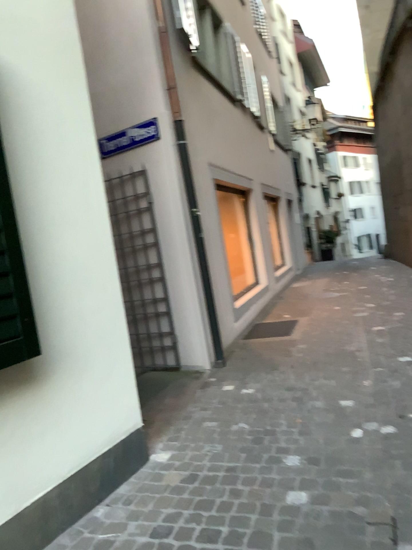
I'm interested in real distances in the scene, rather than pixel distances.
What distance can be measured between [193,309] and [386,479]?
259 cm

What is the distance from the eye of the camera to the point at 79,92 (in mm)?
2645

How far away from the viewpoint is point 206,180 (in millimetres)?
4766

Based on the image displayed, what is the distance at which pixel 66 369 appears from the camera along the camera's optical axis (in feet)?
7.73

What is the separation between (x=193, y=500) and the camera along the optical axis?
2373 millimetres

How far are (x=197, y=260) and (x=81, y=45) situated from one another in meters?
2.31

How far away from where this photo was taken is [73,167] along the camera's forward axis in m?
2.56

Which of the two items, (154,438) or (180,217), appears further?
(180,217)

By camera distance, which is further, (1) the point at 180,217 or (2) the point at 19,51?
(1) the point at 180,217

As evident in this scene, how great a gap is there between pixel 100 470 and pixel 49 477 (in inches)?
13.6

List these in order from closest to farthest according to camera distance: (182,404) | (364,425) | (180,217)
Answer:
(364,425), (182,404), (180,217)

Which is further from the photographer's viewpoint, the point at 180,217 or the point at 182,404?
the point at 180,217

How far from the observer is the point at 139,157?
483cm

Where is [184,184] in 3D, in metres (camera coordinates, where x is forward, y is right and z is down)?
(4.54, -0.20, -0.83)

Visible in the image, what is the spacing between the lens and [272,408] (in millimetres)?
3432

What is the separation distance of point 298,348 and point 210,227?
1.59 meters

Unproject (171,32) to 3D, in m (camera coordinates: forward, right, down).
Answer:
(4.56, -0.33, -2.35)

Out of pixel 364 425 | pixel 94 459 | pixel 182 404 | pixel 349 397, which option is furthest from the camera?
pixel 182 404

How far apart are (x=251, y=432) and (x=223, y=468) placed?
18.9 inches

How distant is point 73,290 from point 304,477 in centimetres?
160

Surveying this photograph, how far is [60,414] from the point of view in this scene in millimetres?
2289

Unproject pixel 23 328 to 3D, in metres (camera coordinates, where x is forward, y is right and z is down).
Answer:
(2.03, -0.80, 0.26)

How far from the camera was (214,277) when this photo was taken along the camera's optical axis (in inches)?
189
